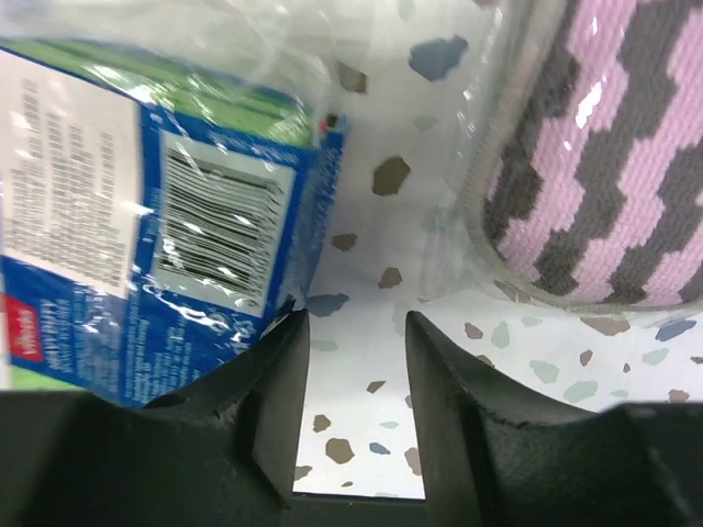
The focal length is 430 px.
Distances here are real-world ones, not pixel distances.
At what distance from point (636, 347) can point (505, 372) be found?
0.057 meters

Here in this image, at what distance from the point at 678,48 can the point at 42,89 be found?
0.131 meters

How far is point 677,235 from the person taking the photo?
0.348 feet

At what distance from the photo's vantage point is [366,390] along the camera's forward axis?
0.669 feet

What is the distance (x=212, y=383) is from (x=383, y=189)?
9.9 cm

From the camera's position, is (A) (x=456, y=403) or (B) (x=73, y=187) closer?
(A) (x=456, y=403)

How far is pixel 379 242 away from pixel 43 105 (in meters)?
0.111

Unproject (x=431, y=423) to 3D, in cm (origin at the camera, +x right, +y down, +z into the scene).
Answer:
(1.7, 3.6, 10.1)

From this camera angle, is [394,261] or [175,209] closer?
[175,209]

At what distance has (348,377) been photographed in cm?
20.0

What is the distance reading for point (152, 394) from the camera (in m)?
0.123

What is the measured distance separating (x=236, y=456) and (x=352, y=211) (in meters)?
0.111

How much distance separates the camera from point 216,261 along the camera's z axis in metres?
0.105

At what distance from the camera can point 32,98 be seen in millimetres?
90

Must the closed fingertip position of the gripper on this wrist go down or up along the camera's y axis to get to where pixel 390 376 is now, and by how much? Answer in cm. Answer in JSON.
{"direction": "down", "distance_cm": 3.1}

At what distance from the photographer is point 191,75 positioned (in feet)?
0.304

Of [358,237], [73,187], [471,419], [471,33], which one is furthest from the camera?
[358,237]

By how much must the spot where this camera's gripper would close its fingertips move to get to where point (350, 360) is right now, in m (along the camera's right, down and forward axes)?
(-0.003, 0.023, 0.047)

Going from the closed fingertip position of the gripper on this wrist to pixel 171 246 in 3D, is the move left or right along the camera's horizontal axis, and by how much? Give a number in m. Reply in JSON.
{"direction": "left", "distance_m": 0.044}

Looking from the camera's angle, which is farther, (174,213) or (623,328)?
(623,328)

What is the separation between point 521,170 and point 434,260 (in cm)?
7.5

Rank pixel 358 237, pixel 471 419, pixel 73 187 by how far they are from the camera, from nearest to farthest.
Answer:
pixel 471 419
pixel 73 187
pixel 358 237

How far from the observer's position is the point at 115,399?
0.125m

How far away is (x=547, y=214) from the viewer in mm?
105

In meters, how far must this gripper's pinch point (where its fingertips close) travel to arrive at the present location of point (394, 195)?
0.049

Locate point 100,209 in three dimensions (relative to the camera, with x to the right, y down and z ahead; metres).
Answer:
(-0.061, -0.014, 0.101)

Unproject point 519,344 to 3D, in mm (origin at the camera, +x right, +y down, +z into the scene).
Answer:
(69, 32, 188)
